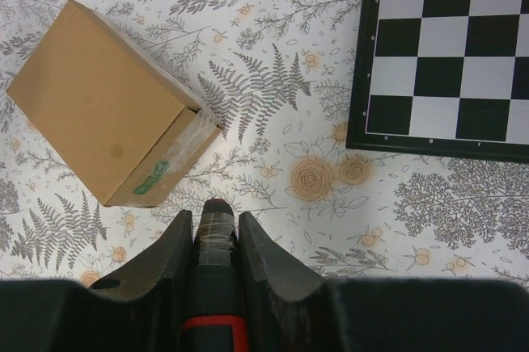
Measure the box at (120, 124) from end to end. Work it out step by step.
Actual span ≈ 19.8 cm
Opposite edges: (34, 50), (181, 177)
Span in the image = √((181 - 34)² + (177 - 50)²) = 194 px
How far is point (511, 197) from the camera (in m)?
0.29
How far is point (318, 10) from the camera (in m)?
0.36
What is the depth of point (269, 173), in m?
0.36
